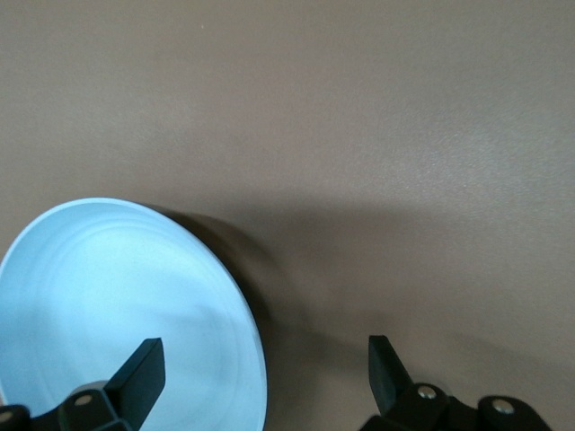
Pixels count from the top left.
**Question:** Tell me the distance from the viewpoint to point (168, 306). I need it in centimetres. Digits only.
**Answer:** 21.8

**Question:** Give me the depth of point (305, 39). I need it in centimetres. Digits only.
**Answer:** 18.7

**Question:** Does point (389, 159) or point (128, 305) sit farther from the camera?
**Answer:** point (128, 305)

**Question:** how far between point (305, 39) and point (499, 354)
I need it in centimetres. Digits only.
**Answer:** 18.8

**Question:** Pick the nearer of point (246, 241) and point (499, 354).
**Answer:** point (499, 354)

